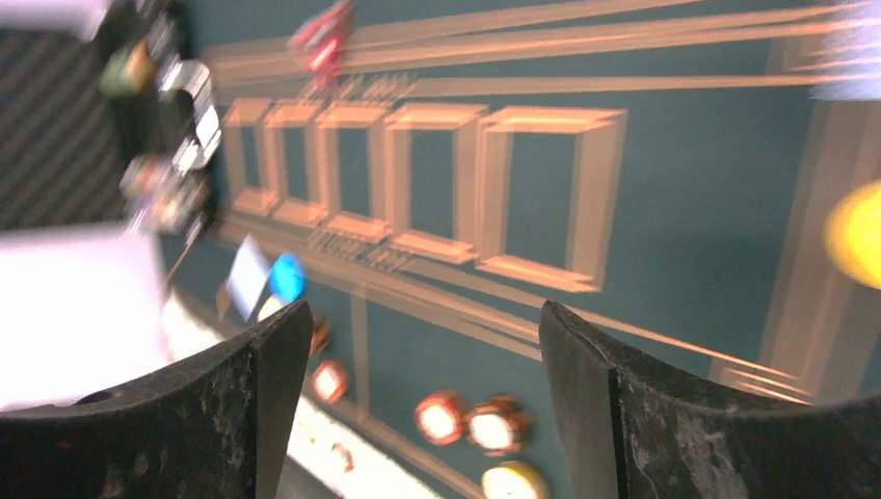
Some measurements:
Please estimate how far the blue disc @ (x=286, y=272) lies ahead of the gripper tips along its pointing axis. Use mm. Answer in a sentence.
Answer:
To be level with the blue disc @ (x=286, y=272), the gripper must still advance 230 mm.
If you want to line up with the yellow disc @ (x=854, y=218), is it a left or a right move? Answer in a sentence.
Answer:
The lateral correction needed for the yellow disc @ (x=854, y=218) is to the right.
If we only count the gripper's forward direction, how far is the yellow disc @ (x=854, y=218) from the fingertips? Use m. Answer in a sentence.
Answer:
Only counting the approach direction, the yellow disc @ (x=854, y=218) is forward of the fingertip plane by 0.054 m.
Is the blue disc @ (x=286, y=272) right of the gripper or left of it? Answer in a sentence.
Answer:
The lateral correction needed for the blue disc @ (x=286, y=272) is to the left.
